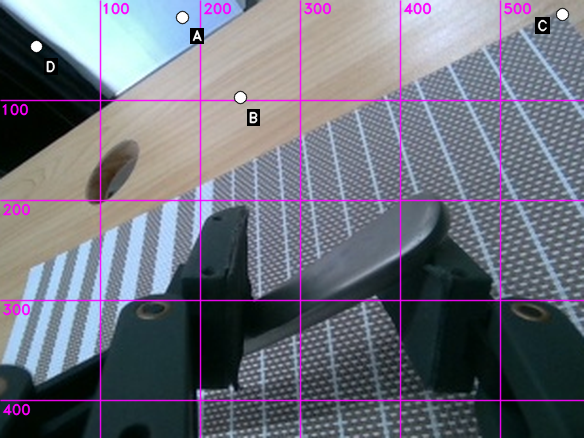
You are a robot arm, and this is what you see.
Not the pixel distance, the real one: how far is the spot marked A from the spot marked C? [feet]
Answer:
5.5 ft.
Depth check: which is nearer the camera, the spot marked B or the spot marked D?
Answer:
The spot marked B.
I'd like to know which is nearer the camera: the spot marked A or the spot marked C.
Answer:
The spot marked C.
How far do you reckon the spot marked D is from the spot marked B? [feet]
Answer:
5.9 ft.
